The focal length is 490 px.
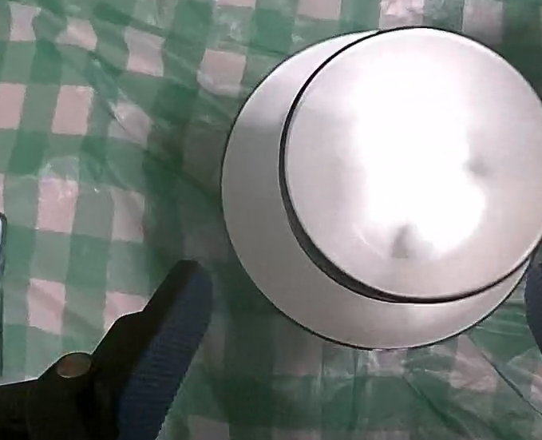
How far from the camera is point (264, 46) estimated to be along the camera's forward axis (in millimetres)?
305

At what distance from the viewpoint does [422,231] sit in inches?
6.77

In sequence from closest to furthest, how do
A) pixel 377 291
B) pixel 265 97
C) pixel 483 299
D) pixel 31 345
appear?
1. pixel 377 291
2. pixel 483 299
3. pixel 265 97
4. pixel 31 345

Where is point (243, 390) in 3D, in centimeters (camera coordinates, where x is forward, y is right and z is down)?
(27.8, -1.9, 10.1)

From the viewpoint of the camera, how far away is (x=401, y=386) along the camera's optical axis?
10.61 inches

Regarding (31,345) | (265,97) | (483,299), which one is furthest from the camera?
(31,345)

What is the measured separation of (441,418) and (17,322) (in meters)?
0.273

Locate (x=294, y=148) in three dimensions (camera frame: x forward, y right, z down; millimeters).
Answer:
(182, 9, -27)

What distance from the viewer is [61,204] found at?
0.310m

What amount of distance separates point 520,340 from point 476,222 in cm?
13.5

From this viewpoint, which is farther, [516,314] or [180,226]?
[180,226]

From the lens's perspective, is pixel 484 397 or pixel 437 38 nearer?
pixel 437 38

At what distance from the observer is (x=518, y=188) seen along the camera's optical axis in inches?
6.62

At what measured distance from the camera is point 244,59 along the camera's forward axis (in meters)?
0.307

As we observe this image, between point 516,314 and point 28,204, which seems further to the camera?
point 28,204

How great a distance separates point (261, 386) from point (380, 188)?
0.514 ft

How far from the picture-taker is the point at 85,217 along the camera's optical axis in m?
0.309

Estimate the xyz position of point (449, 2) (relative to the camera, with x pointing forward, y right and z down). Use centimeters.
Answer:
(29.1, 11.8, -14.6)

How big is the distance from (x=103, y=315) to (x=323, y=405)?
0.473 feet

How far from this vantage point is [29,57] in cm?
32.2

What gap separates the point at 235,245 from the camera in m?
0.247

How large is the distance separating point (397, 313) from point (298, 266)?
0.052m

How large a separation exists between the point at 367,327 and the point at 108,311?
6.48 inches
